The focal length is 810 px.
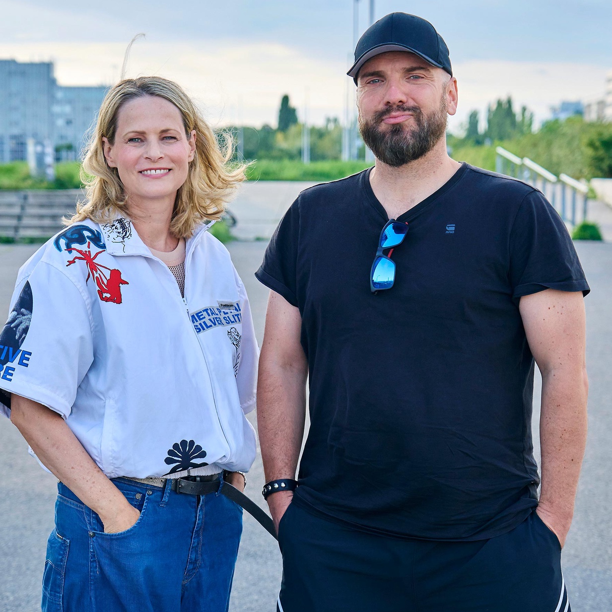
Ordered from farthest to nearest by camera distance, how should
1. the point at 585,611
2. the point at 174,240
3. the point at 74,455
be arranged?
1. the point at 585,611
2. the point at 174,240
3. the point at 74,455

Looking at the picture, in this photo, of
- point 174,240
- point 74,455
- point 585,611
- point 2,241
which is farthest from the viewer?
point 2,241

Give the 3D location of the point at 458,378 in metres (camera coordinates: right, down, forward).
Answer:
(0.37, 0.18, 1.95)

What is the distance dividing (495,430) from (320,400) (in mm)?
454

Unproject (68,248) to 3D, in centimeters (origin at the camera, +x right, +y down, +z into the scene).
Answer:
(-59, -14, 200)

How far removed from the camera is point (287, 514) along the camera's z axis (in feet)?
7.07

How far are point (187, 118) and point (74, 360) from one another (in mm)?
768

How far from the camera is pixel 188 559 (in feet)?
6.93

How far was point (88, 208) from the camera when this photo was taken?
2.18 m

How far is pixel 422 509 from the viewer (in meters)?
1.99

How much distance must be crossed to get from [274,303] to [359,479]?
562 millimetres

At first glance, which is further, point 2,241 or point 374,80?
point 2,241

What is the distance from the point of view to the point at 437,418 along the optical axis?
195cm

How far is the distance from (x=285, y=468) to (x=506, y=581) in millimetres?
662

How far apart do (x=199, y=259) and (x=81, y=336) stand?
0.44 metres

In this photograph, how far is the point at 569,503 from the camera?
2.01 metres

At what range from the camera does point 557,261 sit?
1.91m

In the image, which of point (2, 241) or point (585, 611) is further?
point (2, 241)

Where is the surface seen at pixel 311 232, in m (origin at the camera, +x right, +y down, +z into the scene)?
(0.01, -0.20, 2.17)

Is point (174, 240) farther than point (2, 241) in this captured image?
No

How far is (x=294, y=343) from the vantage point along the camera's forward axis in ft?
7.48

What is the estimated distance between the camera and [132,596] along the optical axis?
2.00 metres

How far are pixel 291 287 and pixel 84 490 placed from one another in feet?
2.50
